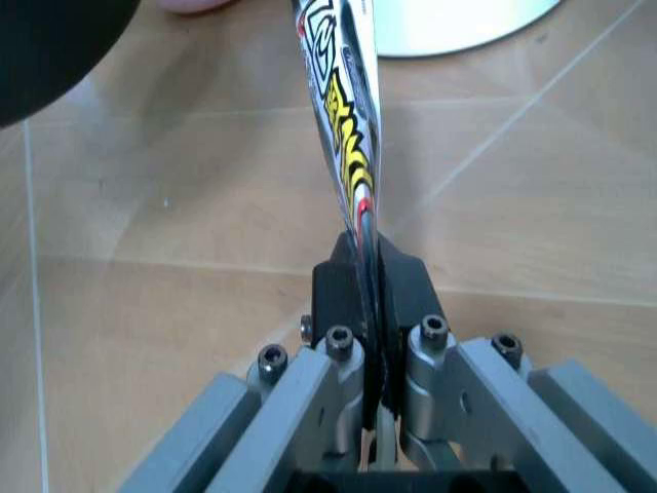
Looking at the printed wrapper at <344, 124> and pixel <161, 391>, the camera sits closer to the printed wrapper at <344, 124>.
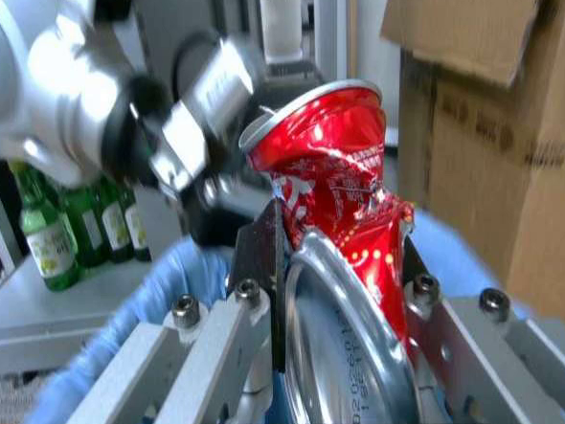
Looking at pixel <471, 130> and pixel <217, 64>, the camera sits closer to pixel <217, 64>.
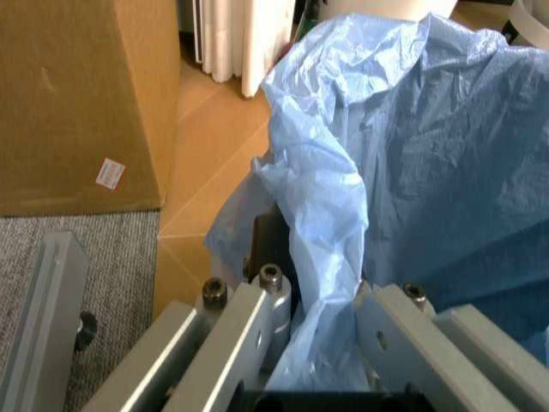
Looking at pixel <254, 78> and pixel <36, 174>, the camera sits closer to pixel <36, 174>.
